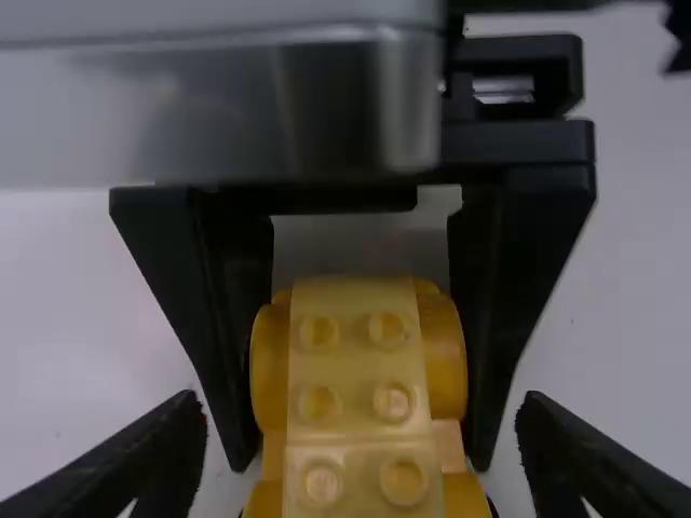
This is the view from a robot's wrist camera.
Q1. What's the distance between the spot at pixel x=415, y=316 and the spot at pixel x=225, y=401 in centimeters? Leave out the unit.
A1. 5.4

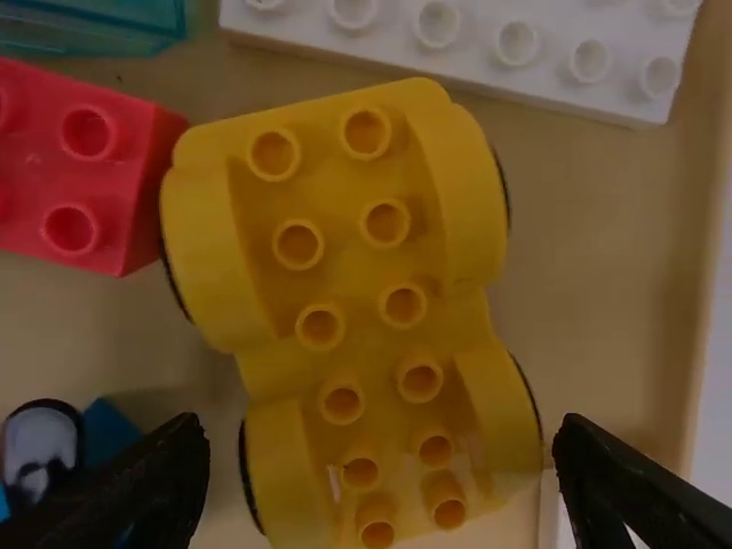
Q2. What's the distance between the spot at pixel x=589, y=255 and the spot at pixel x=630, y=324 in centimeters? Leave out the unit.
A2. 2.4

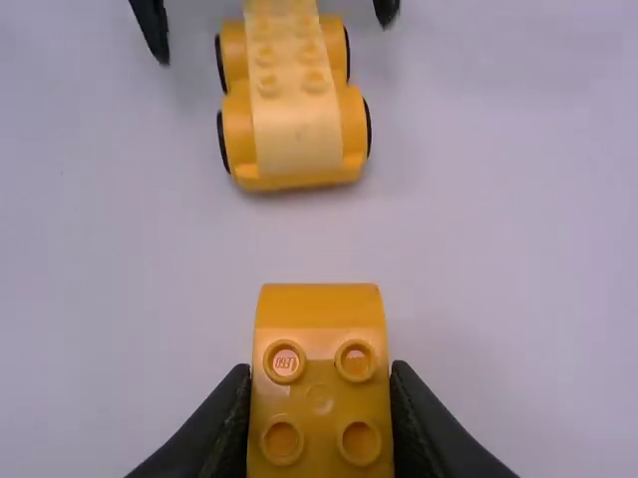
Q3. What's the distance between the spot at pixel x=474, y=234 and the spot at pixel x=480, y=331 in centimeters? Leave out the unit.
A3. 4.1

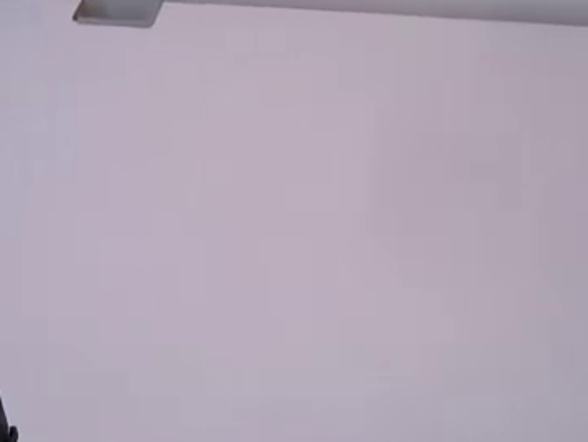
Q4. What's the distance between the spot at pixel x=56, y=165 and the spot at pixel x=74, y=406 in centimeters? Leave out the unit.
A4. 15.5

